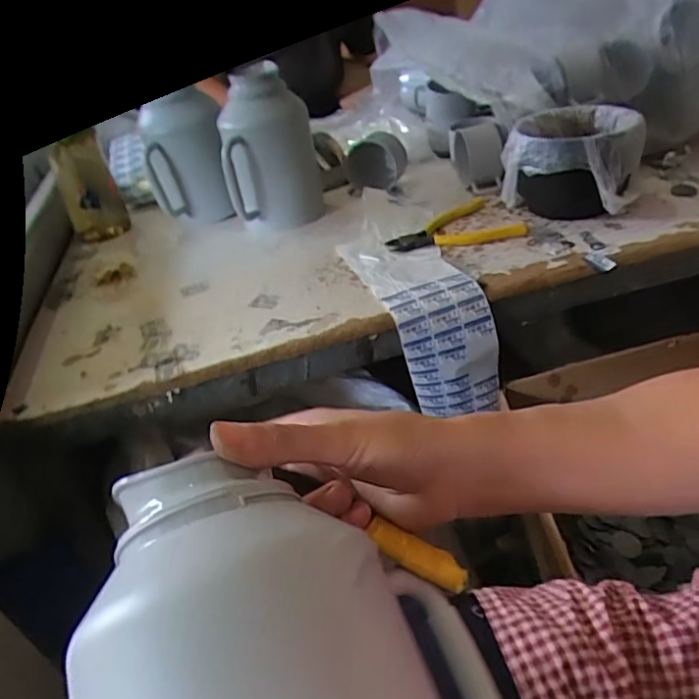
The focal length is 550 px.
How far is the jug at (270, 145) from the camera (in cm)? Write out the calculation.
Edges: (249, 64), (282, 230)
Physical size ≈ 25.5 cm
Size in pixels = √((282 - 249)² + (230 - 64)²) = 169 px
Depth = focal length · physical size / size in pixels = 550 · 25.5 / 169 = 83.0 cm
